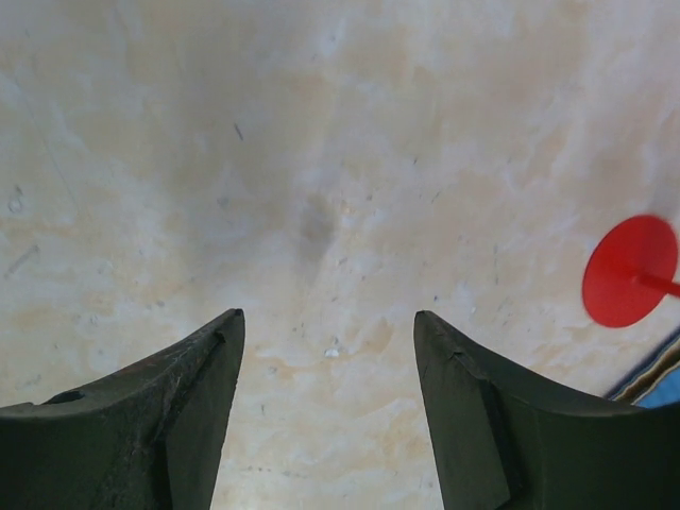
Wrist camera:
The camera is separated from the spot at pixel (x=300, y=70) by 0.18 metres.
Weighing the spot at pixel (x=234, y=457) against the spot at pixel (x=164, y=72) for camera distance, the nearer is the spot at pixel (x=164, y=72).
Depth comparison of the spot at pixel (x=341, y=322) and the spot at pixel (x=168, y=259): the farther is the spot at pixel (x=341, y=322).
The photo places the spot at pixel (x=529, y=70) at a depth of 0.20 metres.
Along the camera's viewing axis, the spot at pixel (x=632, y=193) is 0.24 metres out.
